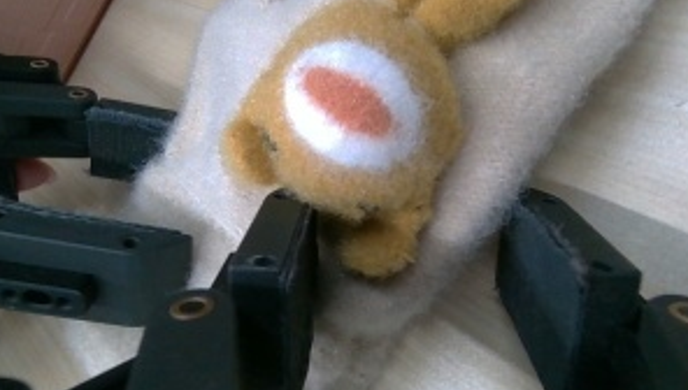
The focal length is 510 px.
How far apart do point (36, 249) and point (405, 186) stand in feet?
0.24

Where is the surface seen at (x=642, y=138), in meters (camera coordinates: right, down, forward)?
(0.062, -0.012, 0.102)

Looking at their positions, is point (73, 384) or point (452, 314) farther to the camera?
point (73, 384)

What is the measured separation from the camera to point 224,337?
62 millimetres

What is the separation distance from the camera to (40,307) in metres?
0.10

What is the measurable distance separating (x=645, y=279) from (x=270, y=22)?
9.6cm

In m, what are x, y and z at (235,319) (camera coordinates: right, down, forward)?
(-0.014, 0.016, 0.067)

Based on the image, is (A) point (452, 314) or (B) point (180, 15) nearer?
(A) point (452, 314)

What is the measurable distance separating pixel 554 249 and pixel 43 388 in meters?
0.19

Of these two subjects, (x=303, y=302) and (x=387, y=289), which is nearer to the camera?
(x=303, y=302)

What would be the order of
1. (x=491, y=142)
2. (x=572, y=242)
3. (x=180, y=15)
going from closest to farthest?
(x=572, y=242), (x=491, y=142), (x=180, y=15)

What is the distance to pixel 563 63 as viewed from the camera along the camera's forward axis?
0.10 metres

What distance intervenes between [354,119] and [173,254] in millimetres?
57

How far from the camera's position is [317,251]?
9.2 cm

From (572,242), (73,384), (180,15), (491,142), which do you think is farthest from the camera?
(180,15)

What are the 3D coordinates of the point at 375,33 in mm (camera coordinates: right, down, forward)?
(6, -29, 90)

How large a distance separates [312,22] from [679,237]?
0.267 feet

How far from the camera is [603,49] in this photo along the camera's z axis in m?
0.10

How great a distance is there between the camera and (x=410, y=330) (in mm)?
118

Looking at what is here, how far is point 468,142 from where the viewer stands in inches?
3.84

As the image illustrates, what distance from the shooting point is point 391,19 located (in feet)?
0.30

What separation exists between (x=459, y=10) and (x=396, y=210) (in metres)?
0.04

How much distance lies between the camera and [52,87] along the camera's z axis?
151 mm
